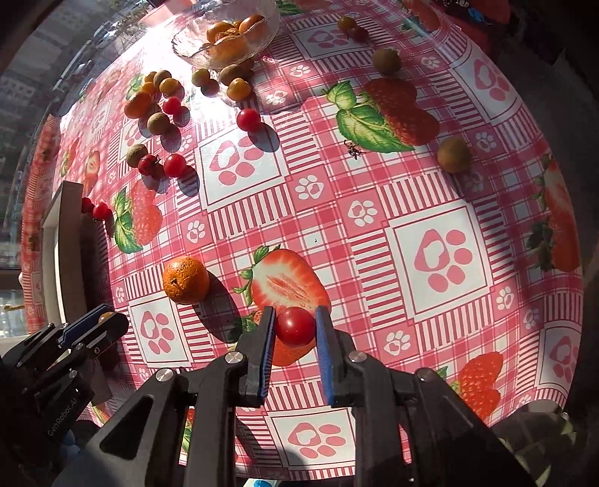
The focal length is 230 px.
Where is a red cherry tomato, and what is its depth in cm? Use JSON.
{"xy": [296, 323], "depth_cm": 10.8}
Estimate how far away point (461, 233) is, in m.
0.113
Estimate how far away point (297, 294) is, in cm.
13.3
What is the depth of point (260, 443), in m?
0.134
